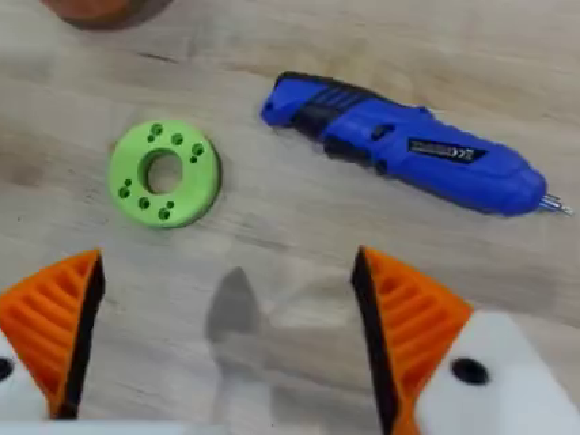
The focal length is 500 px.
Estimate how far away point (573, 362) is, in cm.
35.2
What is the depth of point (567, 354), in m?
0.353
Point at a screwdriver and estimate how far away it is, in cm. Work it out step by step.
Pixel: (383, 135)
Edges: (272, 93), (560, 200)
Apparent size = √((560 − 272)² + (200 − 93)²) = 307 px
Physical size ≈ 21.7 cm
Distance from the camera = focal length × physical size ÷ apparent size = 500 × 21.7 ÷ 307 = 35.3 cm
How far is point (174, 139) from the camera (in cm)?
40.1
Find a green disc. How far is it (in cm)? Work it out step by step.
Pixel: (156, 137)
Edges: (110, 173), (219, 173)
Apparent size = 219 − 110 = 109 px
Physical size ≈ 8.9 cm
Distance from the camera = focal length × physical size ÷ apparent size = 500 × 8.9 ÷ 109 = 40.8 cm
